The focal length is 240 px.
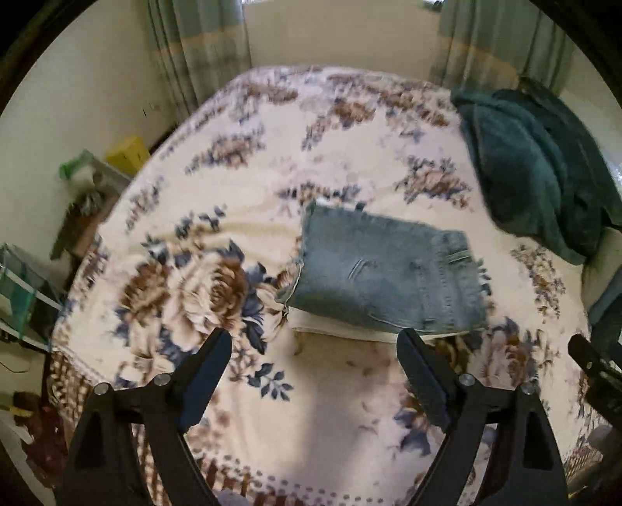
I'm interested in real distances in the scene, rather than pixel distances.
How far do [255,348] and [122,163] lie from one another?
155.6 centimetres

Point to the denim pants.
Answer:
(383, 273)

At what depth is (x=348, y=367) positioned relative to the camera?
0.310 meters

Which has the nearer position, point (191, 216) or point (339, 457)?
point (339, 457)

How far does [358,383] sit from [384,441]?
99 millimetres

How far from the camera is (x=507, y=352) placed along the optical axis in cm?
30.7

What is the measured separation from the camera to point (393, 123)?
0.737 metres

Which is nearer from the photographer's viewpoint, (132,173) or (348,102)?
(348,102)

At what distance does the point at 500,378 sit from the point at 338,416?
0.302 meters

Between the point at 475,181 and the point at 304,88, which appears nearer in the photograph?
the point at 475,181

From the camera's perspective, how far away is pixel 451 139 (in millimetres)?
707

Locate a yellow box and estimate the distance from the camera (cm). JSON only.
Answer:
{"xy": [128, 156], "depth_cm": 103.2}

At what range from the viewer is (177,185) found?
0.605 meters

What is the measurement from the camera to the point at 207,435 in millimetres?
263

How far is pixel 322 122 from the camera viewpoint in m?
0.729

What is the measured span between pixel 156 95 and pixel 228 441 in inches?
87.37

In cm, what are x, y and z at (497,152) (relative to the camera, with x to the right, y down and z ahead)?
(52.1, -31.7, 47.0)

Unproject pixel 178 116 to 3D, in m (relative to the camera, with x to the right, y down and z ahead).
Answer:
(-1.203, -1.318, 1.568)

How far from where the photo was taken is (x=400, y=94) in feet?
2.867
